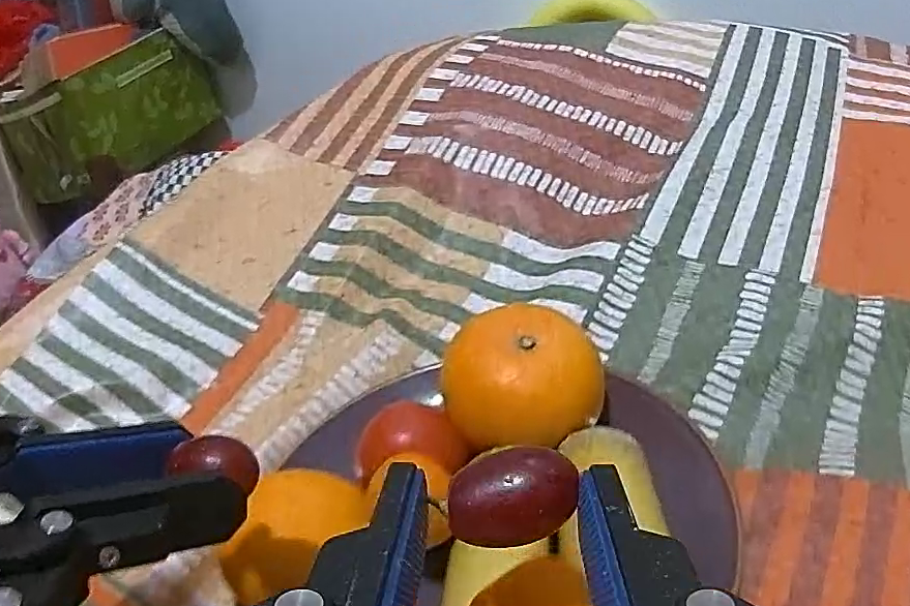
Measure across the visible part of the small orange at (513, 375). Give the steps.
True size ≈ 6.4 cm
Opposite edges: (440, 375), (604, 375)
Apparent size = 604 - 440 = 164 px
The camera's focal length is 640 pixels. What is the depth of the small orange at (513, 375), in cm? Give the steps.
Distance from the camera = focal length × true size / apparent size = 640 × 6.4 / 164 = 25.0 cm
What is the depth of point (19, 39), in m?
1.107
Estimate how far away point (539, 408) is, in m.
0.236
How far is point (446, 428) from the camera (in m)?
0.243
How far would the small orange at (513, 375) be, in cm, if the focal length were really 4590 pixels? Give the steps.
Distance from the camera = focal length × true size / apparent size = 4590 × 6.4 / 164 = 179.1 cm
